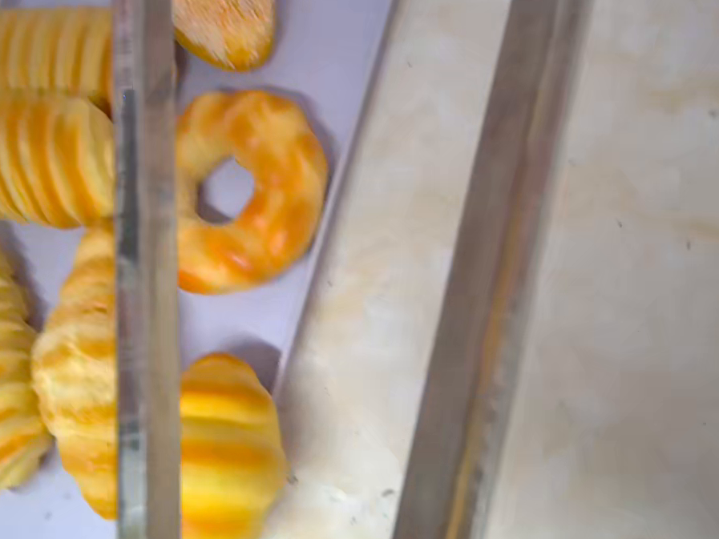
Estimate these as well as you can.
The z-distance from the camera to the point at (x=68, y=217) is 27.5 cm.
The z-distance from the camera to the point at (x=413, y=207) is 27.7 cm.
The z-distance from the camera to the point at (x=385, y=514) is 23.7 cm.
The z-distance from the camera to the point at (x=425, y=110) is 29.1 cm.
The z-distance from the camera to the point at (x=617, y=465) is 23.1 cm.
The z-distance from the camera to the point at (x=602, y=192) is 26.5 cm.
